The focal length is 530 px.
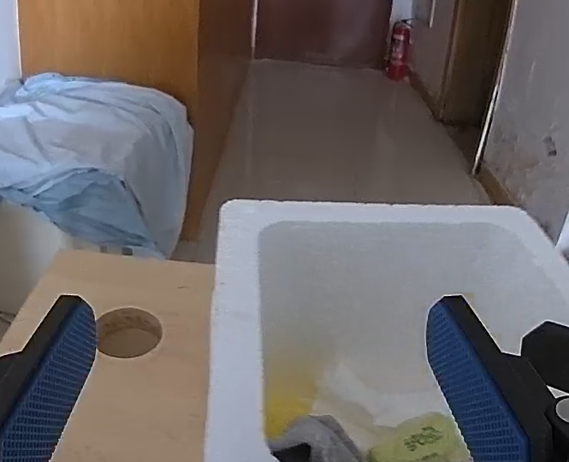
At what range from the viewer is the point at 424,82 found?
336.9 cm

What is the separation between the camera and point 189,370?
1.251 feet

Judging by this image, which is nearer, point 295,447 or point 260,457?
point 260,457

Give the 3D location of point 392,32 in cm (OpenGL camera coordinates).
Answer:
(83.9, 149.0, -376.1)

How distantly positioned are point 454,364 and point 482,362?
0.010 metres

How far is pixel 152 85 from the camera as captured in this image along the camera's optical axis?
4.996 ft

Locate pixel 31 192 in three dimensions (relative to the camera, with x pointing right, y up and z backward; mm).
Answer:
(-589, 77, -1128)

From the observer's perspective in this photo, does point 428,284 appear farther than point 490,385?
Yes

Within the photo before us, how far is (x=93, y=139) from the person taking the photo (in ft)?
4.044

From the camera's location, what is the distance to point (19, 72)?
4.794 feet

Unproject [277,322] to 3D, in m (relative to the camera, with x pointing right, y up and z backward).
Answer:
(-0.003, -0.050, -0.283)

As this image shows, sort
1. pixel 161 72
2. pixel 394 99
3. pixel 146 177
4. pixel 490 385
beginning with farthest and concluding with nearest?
pixel 394 99 > pixel 161 72 > pixel 146 177 > pixel 490 385

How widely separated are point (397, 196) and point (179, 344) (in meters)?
1.929

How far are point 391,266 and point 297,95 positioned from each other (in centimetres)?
307.3

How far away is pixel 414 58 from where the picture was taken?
11.779 feet

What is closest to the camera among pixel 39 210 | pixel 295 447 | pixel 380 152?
pixel 295 447

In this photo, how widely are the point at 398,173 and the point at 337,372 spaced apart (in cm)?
218.6

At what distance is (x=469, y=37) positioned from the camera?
2.693 meters

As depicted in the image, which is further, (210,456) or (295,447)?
(295,447)

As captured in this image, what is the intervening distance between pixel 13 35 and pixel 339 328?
1516 mm

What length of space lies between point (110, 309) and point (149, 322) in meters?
0.035

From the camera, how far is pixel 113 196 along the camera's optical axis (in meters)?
1.169

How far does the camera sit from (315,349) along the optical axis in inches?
11.96
